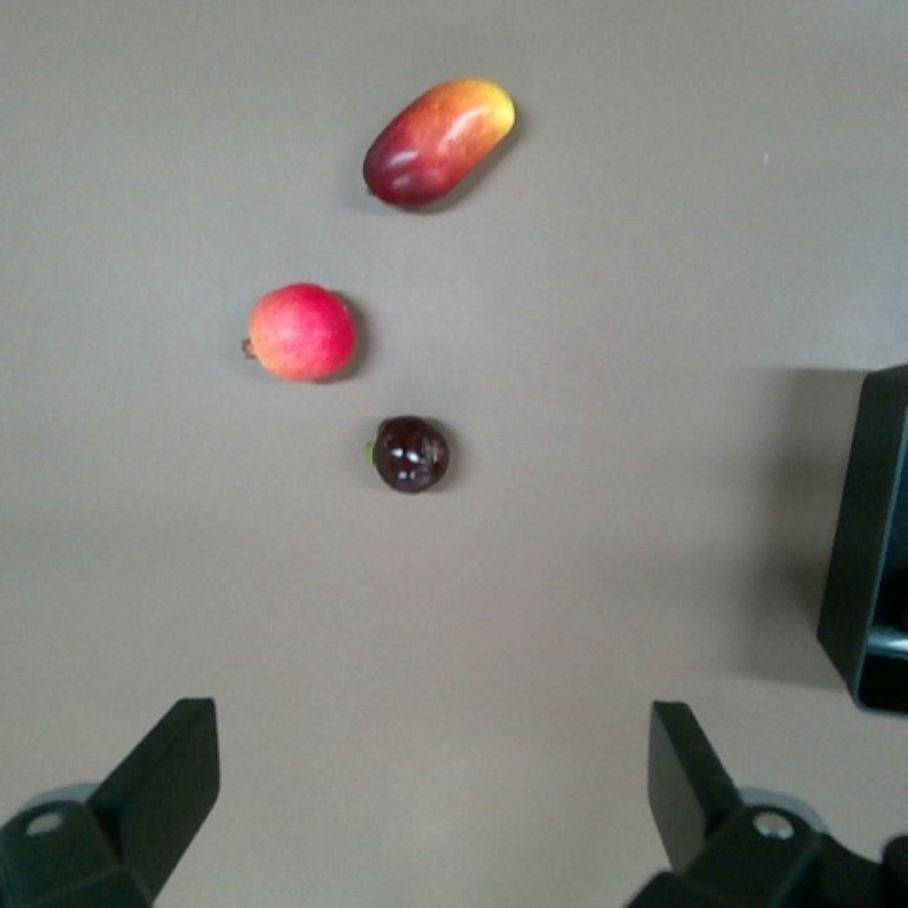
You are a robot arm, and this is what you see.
What's the distance between the gripper's fingertips and the plain pinkish-red round fruit at <303, 330> in metres? No need to be exact. about 0.43 m
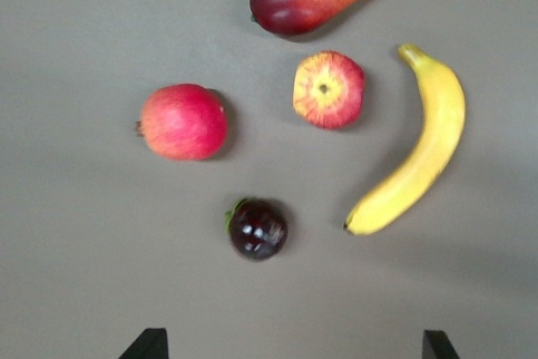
What's the distance between the gripper's fingertips and the small dark fruit at <257, 229> in metres? No need to be exact. about 0.26 m
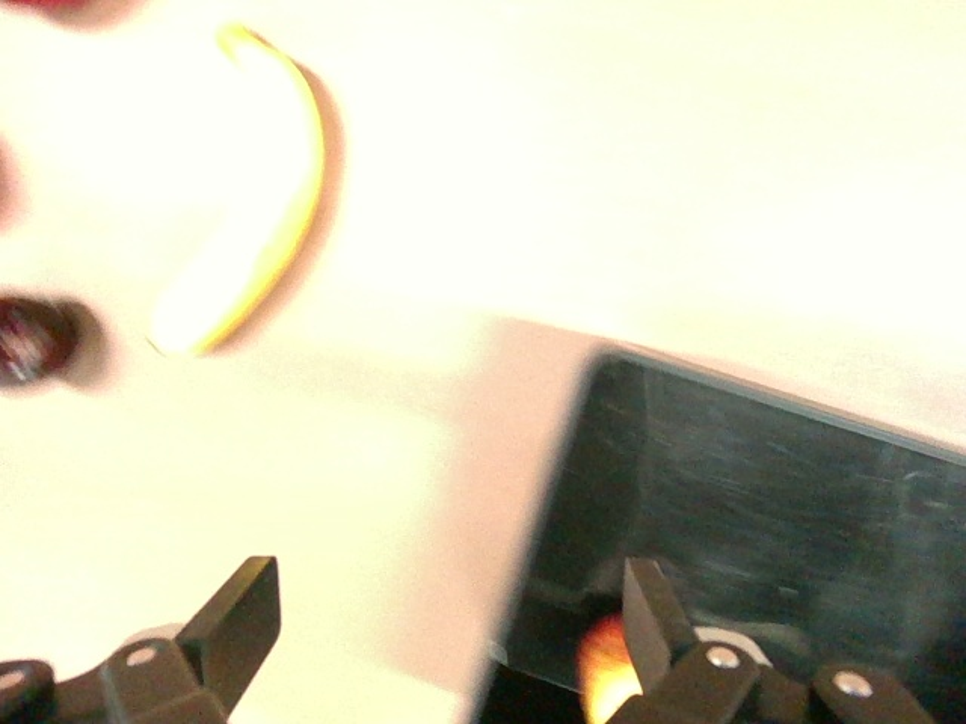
What's the distance between the gripper's fingertips and the banana at <243, 260> in metres? No need to be exact. about 0.25 m
